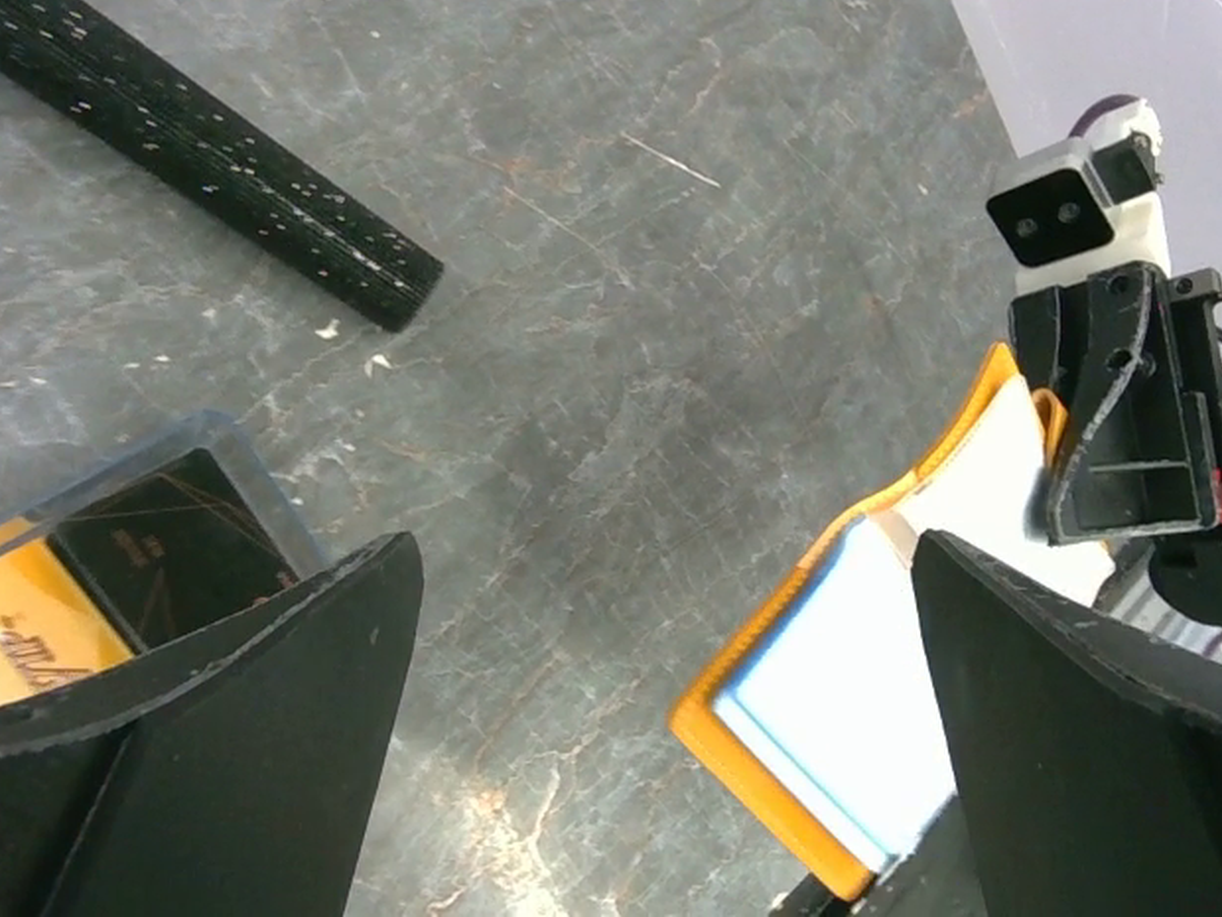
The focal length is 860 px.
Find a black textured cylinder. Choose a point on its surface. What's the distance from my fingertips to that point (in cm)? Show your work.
Where the fingertips would meet: pixel (666, 553), depth ≈ 14.9 cm
Black textured cylinder: pixel (16, 18), depth ≈ 29.7 cm
Forward = object depth - fingertip depth = 29.7 - 14.9 = 14.8 cm
Right of the fingertips ≈ -23.0 cm
Down from the fingertips ≈ -16.9 cm
Distance = sqrt(forward^2 + right^2 + down^2) = sqrt(14.8^2 + (-23.0)^2 + (-16.9)^2) = 32.2 cm
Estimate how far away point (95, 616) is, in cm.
29.5
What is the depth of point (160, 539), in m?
0.302
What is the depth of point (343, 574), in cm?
12.0
